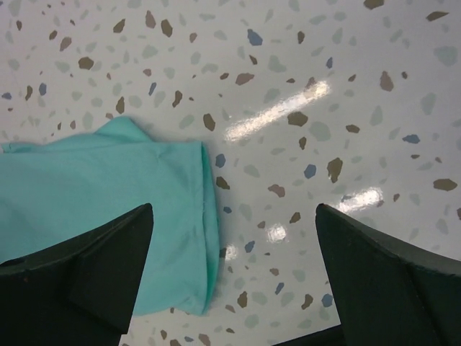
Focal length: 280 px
What's the approach distance from the fingertips to the fabric @ column 69, row 185?
(A) 8.5 cm (B) 5.1 cm (C) 14.3 cm (D) 3.0 cm
-> (C)
Which direction, left or right, aligns the end effector with the fabric @ column 69, row 185?
(A) right (B) left
-> (B)
